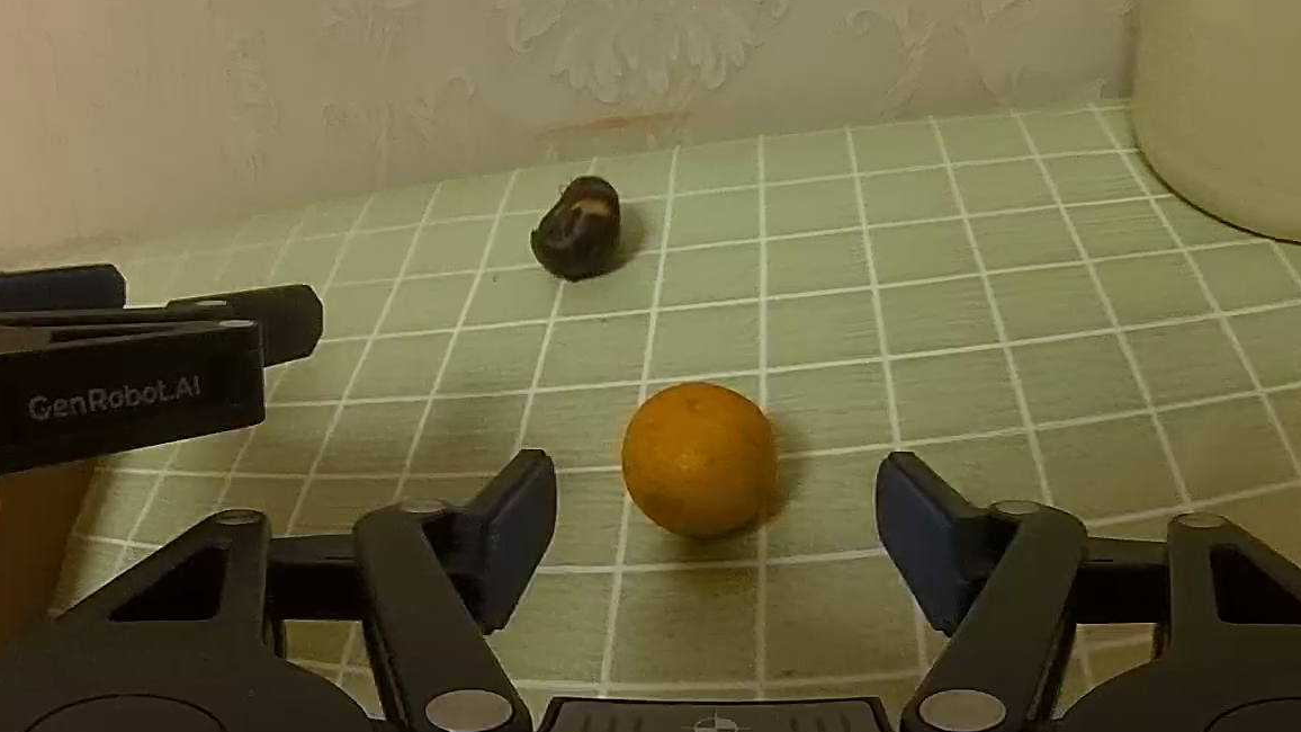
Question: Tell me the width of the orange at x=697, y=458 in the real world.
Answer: Close to 0.041 m.

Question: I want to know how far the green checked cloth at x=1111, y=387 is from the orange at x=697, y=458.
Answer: My estimate is 0.125 m.

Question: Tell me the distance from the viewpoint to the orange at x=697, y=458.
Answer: The orange at x=697, y=458 sits about 0.201 m away.

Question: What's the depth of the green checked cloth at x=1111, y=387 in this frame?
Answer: Depth: 0.229 m.

